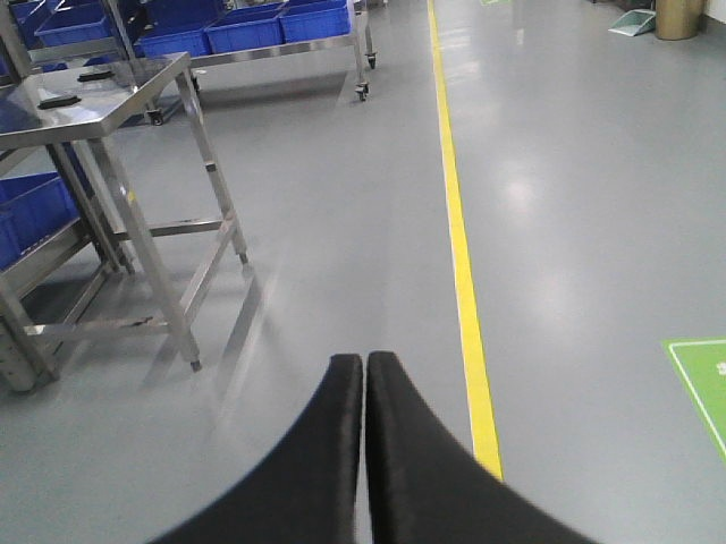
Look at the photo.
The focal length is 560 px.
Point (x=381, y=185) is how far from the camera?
Around 2.49 m.

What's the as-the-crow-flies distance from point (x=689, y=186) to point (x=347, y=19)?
roughly 2.17 m

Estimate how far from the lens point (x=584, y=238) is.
Depth: 1.90 m.

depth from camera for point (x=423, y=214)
Looks like 2.21 m.

